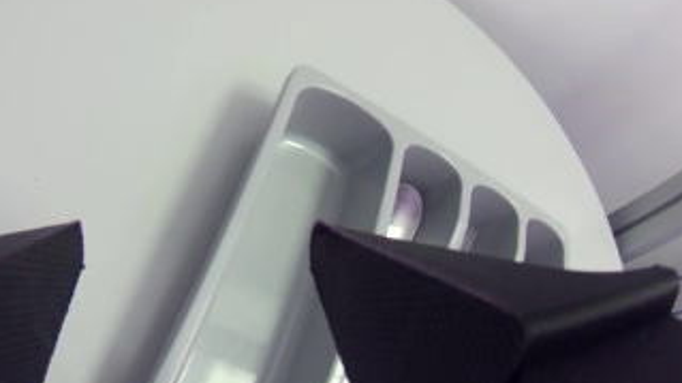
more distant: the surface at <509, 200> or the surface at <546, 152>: The surface at <546, 152>.
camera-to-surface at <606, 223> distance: 0.57 m.
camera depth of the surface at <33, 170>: 0.25 m.
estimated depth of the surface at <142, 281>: 0.26 m.
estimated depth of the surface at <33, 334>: 0.08 m.
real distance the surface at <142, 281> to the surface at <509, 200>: 0.27 m.
